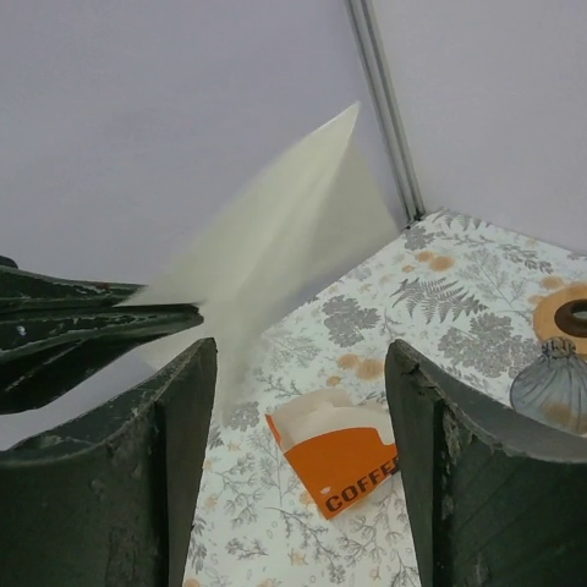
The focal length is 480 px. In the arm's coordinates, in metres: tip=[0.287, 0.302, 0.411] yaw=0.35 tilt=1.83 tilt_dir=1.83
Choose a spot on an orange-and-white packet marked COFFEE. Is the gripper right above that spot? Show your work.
Orange-and-white packet marked COFFEE: at (338, 459)
Where the gripper would land: below the picture
Offset right in the picture ~ -0.070 m
Offset up in the picture ~ 0.188 m
Picture right, in the arm's axes = (cos(yaw), sin(yaw)) = (cos(0.35), sin(0.35)) = (0.939, 0.343)
Picture up, in the arm's axes = (-sin(yaw), cos(yaw)) = (-0.343, 0.939)
Move = offset right * picture right + offset up * picture up = -0.070 * (0.939, 0.343) + 0.188 * (-0.343, 0.939) = (-0.130, 0.153) m
New position = tip + move = (0.287, 0.302) + (-0.130, 0.153) = (0.157, 0.455) m
Length of the move = sqrt((-0.130)**2 + 0.153**2) = 0.201 m
Lined up (within 0.02 m)? 0.201 >= 0.02, so no
